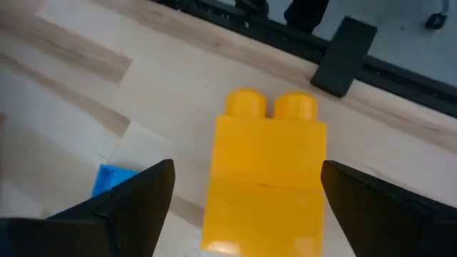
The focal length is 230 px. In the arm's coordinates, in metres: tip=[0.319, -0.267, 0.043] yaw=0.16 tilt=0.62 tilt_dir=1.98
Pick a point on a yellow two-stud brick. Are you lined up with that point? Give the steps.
Yellow two-stud brick: pixel (265, 181)
Spot straight below the gripper: (255, 174)
Error right in the image ≈ 0.005 m
Error up in the image ≈ -0.004 m
Image right, in the arm's axes = (cos(yaw), sin(yaw)) = (cos(0.16), sin(0.16)) = (0.987, 0.159)
Image up, in the arm's axes = (-sin(yaw), cos(yaw)) = (-0.159, 0.987)
Move = error right * image right + error up * image up = 0.005 * (0.987, 0.159) + (-0.004) * (-0.159, 0.987) = (0.006, -0.003) m
Goal = tip + move = (0.319, -0.267) + (0.006, -0.003) = (0.325, -0.270) m
Length of the move = sqrt(0.006^2 + (-0.003)^2) = 0.007 m
Lined up (within 0.02 m)? 0.007 < 0.02, so yes
